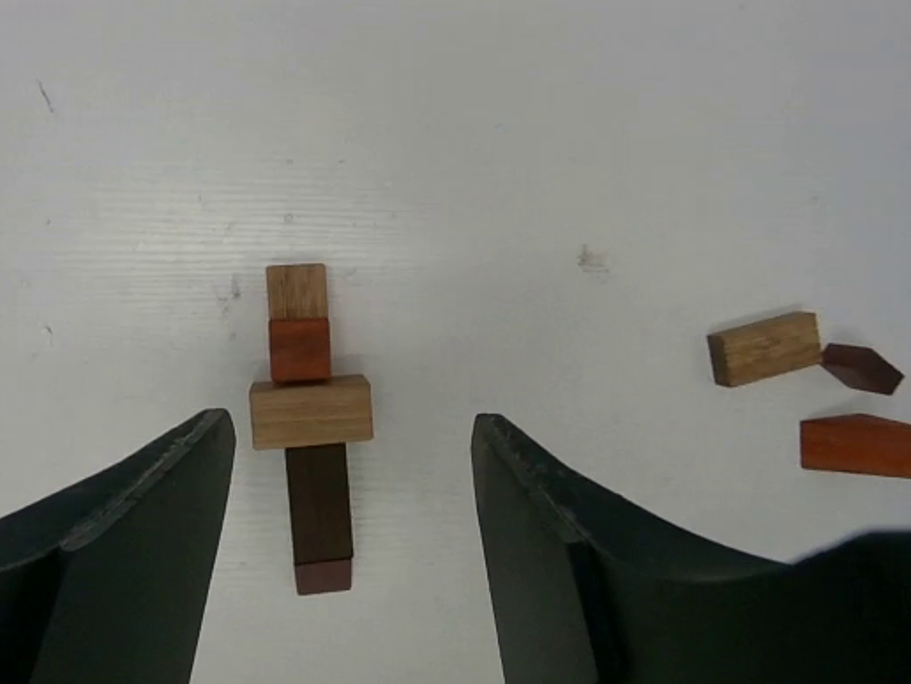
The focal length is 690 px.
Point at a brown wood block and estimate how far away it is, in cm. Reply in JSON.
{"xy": [857, 442], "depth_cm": 38.7}
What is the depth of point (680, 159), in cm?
38.1
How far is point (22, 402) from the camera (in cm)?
34.9
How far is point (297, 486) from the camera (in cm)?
34.2
